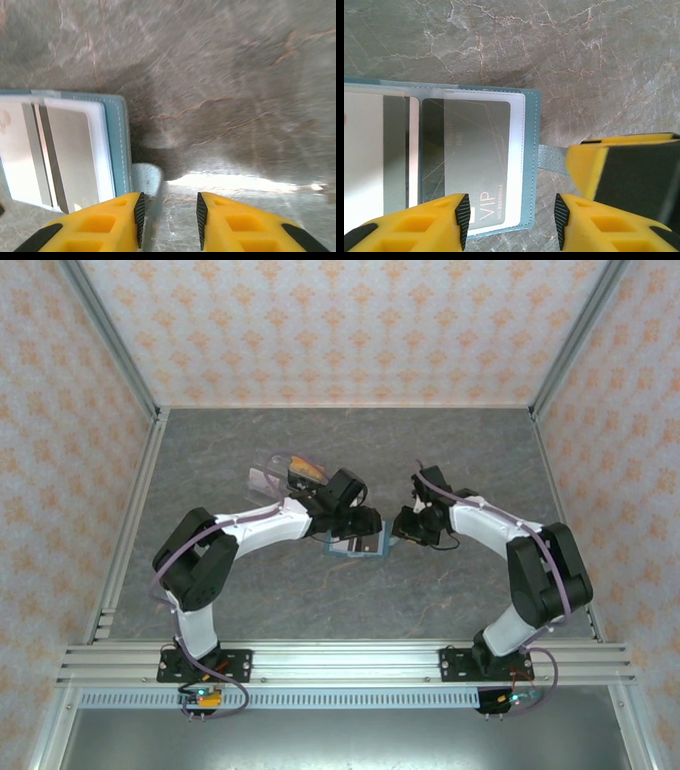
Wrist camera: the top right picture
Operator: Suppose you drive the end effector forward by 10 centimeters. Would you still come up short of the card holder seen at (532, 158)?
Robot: no
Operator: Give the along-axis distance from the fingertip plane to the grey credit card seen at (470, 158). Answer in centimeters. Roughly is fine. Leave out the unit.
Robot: 4
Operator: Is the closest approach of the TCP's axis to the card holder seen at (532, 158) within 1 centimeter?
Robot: no
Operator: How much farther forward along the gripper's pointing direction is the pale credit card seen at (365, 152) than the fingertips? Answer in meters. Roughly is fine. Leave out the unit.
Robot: 0.02
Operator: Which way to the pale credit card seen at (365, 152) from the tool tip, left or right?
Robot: left
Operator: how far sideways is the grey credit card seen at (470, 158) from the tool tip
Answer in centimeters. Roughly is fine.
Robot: left 3
